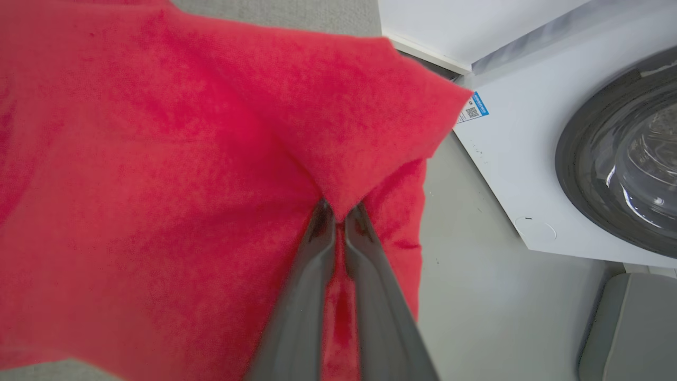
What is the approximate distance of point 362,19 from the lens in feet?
0.682
